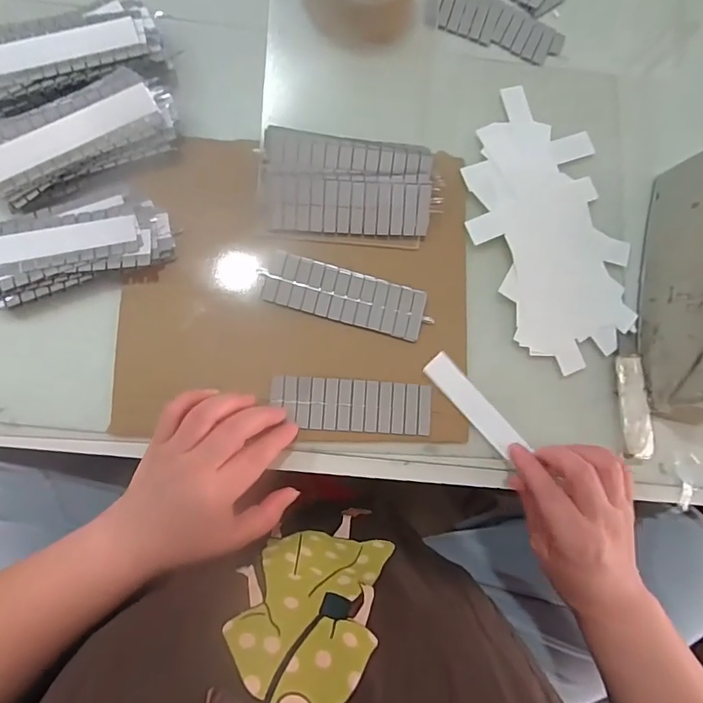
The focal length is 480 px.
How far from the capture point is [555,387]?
0.41m

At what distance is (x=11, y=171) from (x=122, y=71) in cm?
11.0

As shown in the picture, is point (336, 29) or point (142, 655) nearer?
point (142, 655)

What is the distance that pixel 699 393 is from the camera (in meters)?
0.38

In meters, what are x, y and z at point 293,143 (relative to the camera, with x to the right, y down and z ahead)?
(-0.044, -0.159, 0.368)

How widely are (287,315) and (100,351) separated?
14.3 cm

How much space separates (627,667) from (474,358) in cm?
23.9

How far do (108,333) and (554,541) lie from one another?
36.3 centimetres

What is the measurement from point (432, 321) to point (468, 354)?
0.139 ft

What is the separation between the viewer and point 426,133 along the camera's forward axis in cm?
42.7

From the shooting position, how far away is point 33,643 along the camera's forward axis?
11.18 inches

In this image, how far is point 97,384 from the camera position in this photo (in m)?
0.35

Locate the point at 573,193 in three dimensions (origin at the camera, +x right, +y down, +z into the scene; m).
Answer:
(0.192, -0.137, 0.430)

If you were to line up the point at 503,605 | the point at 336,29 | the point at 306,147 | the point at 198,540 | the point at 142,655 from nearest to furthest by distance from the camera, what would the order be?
the point at 142,655
the point at 198,540
the point at 306,147
the point at 336,29
the point at 503,605

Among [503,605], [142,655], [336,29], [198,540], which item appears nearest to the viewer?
[142,655]

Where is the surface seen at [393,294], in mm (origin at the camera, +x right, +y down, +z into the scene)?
(33, -46, 390)

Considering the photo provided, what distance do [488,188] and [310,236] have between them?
15.7cm

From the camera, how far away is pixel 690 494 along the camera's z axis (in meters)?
0.41

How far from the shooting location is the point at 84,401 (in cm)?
35.1

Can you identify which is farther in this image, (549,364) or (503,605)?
(503,605)

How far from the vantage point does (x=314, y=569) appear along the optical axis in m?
0.32

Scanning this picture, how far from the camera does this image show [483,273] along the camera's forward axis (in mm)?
408

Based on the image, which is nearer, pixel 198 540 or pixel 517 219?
pixel 198 540
